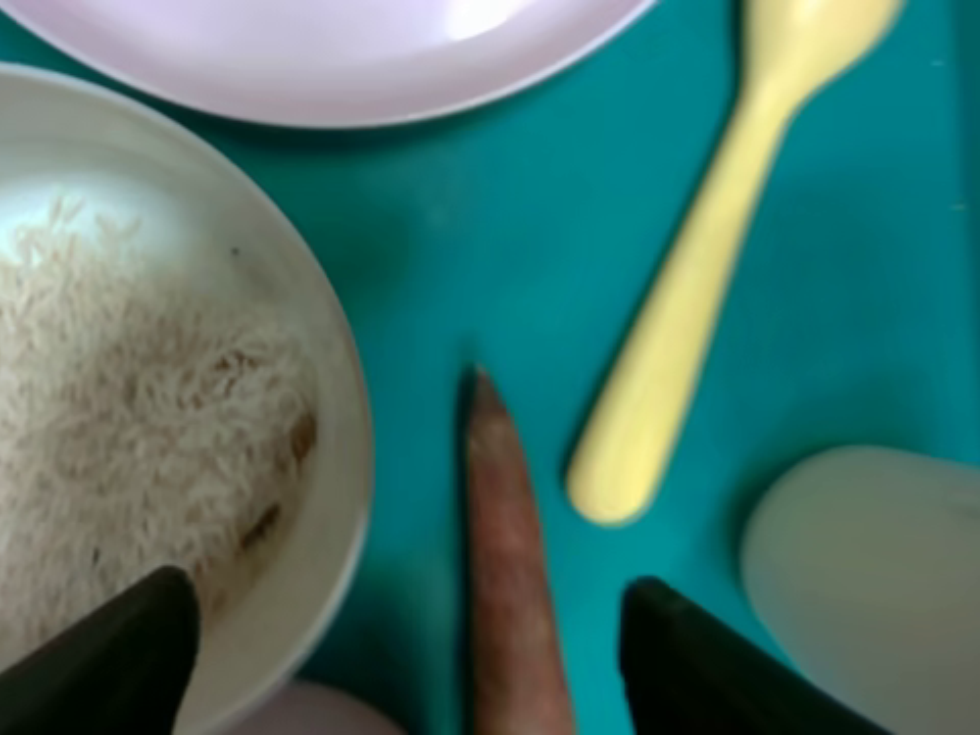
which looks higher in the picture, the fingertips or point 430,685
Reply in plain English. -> In the picture, the fingertips appear higher than point 430,685.
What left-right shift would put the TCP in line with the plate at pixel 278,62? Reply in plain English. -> Just about 2.6cm left.
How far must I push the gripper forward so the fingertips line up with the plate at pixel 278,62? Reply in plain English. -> 7.9cm more.
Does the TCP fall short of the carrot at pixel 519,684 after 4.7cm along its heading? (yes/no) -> No
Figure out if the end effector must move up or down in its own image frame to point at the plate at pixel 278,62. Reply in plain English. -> Move the hand up.
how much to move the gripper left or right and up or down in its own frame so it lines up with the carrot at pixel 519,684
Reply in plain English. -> Shift 2.6cm right and 6.2cm down.
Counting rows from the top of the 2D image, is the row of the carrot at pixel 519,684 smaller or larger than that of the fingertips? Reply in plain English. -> The row number is larger for the carrot at pixel 519,684.
